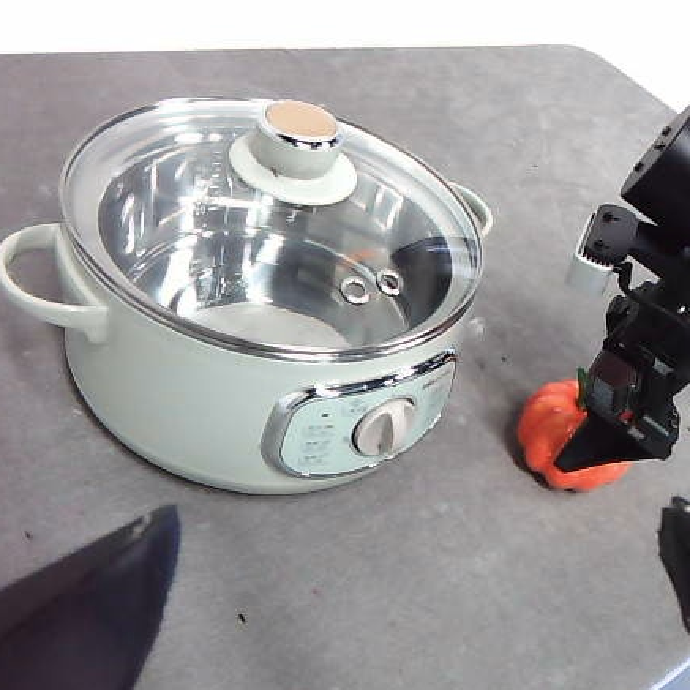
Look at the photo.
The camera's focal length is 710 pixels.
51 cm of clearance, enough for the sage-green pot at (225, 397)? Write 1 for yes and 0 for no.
1
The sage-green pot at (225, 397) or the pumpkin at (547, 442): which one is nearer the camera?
sage-green pot
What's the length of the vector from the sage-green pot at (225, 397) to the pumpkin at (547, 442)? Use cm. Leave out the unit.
22.5
